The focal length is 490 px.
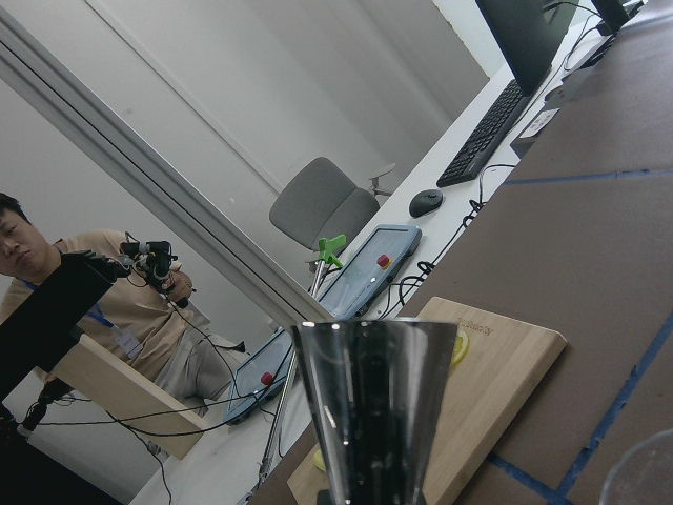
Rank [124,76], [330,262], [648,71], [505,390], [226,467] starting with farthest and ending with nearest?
[124,76] > [330,262] > [226,467] > [648,71] > [505,390]

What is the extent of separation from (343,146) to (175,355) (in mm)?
1635

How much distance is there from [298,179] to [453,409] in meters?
1.831

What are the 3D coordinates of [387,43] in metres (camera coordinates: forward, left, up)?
(2.524, -0.260, 1.092)

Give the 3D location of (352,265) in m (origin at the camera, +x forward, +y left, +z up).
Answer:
(1.287, -0.041, -0.027)

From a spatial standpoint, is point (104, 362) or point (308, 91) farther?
point (308, 91)

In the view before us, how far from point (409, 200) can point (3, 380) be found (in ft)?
3.636

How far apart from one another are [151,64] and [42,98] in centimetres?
205.8

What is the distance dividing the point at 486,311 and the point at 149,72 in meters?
2.327

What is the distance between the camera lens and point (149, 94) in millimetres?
2412

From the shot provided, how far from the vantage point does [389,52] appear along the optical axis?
2.549 metres

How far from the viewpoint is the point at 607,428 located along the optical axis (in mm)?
410

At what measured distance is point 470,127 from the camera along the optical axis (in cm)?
146.6

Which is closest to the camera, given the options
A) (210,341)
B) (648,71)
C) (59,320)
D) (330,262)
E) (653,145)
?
(653,145)

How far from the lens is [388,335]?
0.122 meters

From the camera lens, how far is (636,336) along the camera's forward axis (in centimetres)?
45.1

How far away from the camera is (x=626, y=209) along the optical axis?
0.578m

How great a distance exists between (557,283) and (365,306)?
570 mm

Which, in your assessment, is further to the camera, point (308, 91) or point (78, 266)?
point (308, 91)

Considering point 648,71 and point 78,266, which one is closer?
point 648,71

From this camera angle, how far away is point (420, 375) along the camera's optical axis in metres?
0.123

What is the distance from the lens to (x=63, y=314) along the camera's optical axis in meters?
1.148

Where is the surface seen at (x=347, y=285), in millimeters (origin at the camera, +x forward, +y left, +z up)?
(1219, -26, -76)
